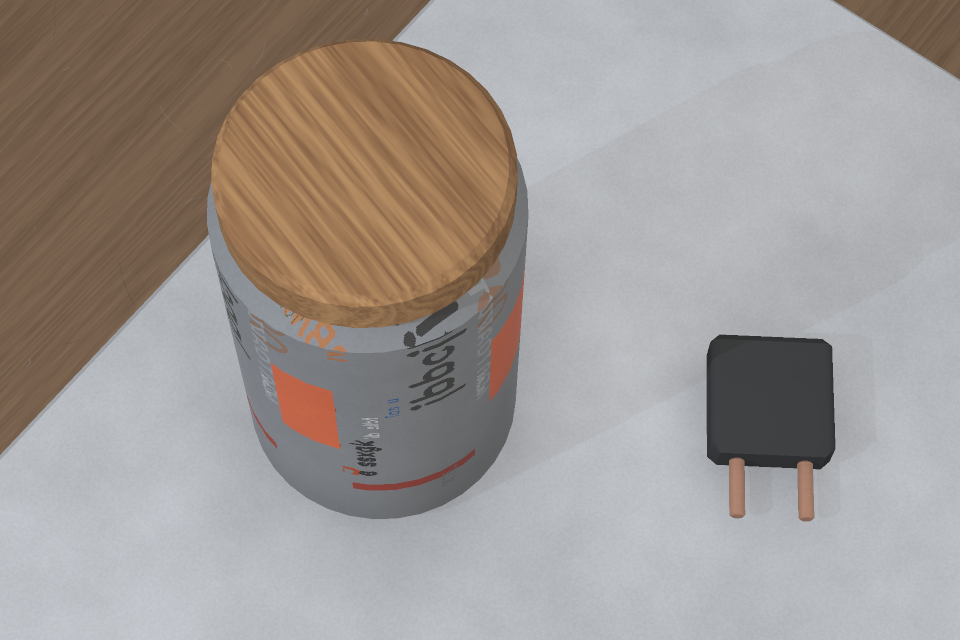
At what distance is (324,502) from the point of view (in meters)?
0.555

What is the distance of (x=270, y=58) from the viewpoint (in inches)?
56.70

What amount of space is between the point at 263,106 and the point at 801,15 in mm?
236

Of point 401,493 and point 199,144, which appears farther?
point 199,144

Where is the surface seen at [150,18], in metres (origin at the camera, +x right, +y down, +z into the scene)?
(-0.236, -0.216, 1.453)

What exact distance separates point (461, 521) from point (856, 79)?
18.9cm

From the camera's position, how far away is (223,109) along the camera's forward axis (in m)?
1.422

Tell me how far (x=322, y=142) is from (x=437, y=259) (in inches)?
1.55

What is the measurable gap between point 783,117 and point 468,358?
184 millimetres

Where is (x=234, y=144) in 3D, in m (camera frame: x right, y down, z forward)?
(-0.055, -0.039, 0.456)

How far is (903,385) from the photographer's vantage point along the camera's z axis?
0.583 metres

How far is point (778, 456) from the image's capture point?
0.561m

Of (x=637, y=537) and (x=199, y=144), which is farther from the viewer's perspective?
(x=199, y=144)

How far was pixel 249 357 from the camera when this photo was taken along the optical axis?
1.623 ft

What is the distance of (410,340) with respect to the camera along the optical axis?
1.498 ft

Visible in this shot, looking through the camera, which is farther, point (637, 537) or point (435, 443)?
point (637, 537)

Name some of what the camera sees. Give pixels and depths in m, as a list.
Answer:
- jar (372,272): 0.443 m

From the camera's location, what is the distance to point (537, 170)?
612 millimetres
